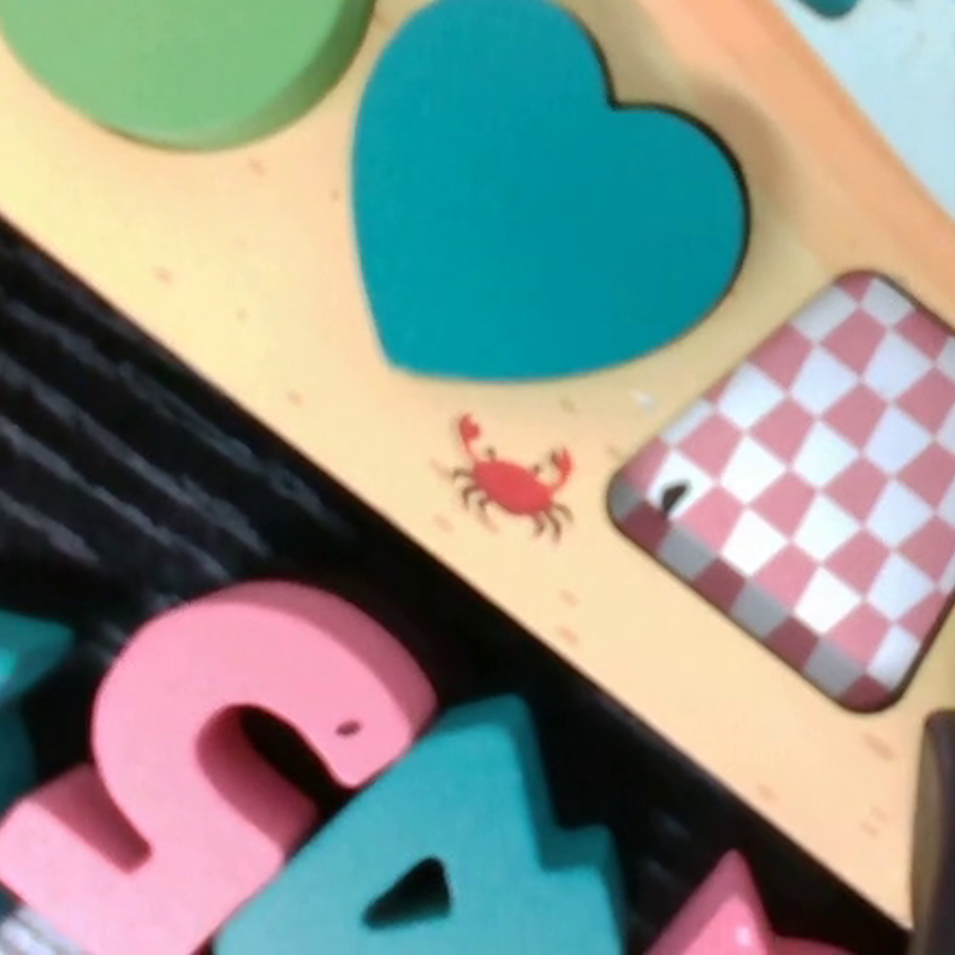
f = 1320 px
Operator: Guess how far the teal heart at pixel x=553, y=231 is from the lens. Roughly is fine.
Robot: ~12 cm
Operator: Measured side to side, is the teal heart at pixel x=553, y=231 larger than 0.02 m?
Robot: yes
